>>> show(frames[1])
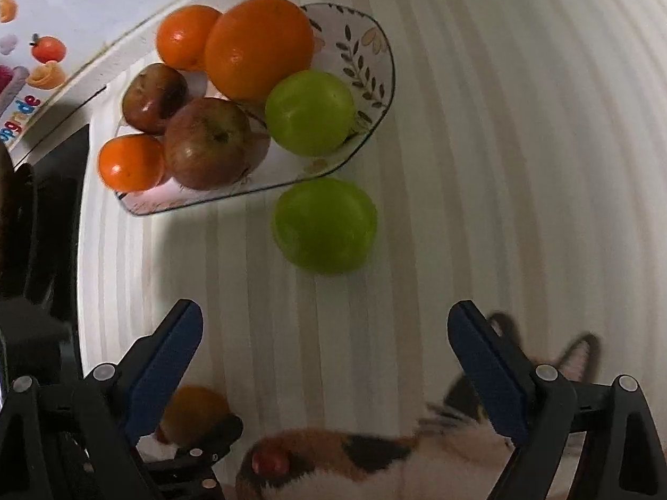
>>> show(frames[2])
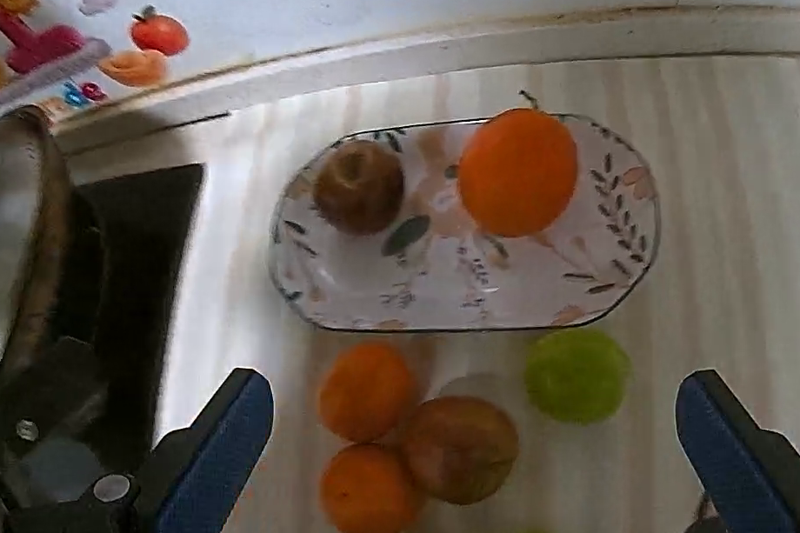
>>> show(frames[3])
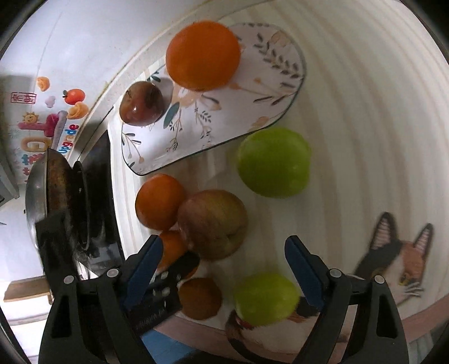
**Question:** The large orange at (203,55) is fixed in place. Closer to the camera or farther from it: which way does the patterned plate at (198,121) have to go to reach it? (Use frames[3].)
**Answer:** Closer

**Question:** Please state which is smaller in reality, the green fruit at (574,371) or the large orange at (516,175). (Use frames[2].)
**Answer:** The green fruit

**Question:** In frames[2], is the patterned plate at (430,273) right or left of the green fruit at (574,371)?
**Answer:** Left

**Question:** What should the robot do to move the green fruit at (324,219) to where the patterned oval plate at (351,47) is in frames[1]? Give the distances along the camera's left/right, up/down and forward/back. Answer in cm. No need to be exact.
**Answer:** Right 2 cm / up 13 cm / forward 6 cm

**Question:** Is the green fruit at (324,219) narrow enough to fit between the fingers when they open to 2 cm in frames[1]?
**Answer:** No

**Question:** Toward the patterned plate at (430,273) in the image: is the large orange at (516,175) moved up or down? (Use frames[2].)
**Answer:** Down

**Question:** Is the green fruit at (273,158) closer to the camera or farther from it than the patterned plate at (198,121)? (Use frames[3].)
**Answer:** Closer

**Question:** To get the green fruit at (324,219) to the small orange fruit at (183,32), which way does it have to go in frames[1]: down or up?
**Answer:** Up

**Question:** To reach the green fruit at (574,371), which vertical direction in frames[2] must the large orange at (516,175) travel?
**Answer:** Down

